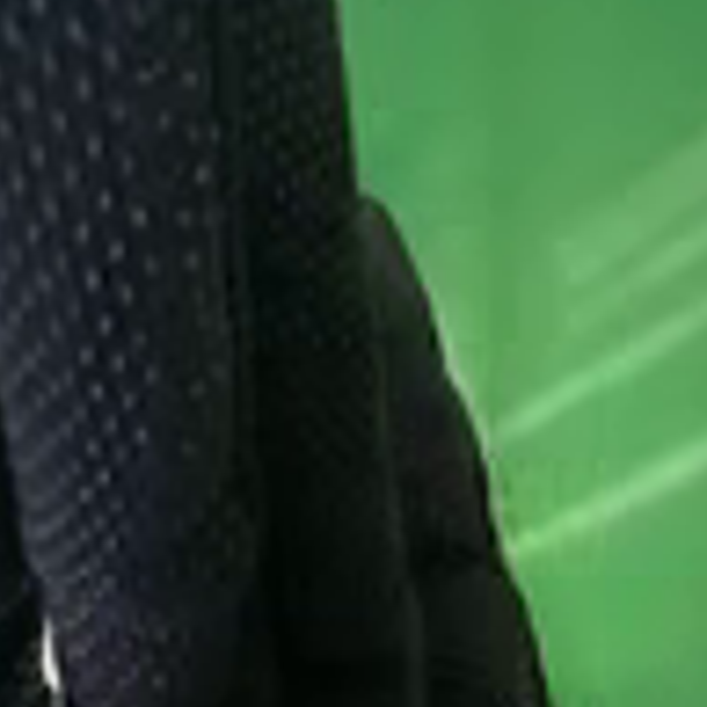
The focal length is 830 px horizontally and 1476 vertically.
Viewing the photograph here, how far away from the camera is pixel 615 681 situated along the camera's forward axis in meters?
1.263

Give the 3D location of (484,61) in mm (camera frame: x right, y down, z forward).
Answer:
(181, -230, 1213)

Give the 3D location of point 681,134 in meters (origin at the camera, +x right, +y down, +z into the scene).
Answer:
(0.424, -0.158, 1.142)

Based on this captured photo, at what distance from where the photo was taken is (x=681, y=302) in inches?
46.18

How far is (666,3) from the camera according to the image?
1.124 m

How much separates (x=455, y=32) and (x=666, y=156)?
299 mm

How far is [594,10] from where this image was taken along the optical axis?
3.790 ft

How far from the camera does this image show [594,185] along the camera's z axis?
1186mm

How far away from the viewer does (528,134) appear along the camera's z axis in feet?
3.955

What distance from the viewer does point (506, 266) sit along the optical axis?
4.065 feet

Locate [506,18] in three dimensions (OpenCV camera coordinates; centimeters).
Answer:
(20.8, -26.0, 119.6)

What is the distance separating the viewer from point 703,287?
1.164 meters

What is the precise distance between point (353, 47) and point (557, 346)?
39.3cm

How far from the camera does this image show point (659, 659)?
124.2 cm

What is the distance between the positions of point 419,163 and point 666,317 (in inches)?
14.35

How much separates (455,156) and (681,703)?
55.7 centimetres
